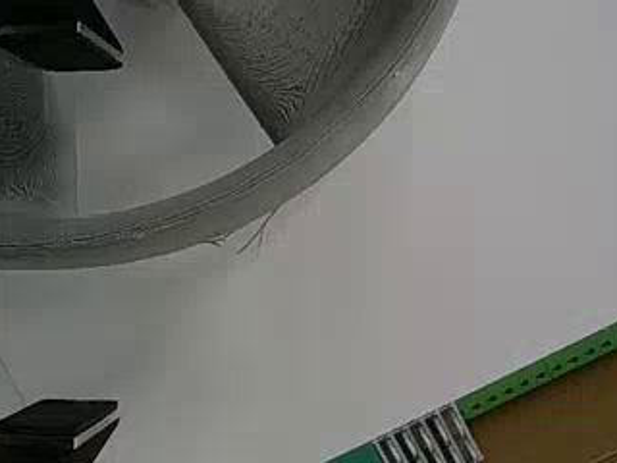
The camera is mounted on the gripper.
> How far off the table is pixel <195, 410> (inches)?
0.0 inches
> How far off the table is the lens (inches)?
9.1 inches
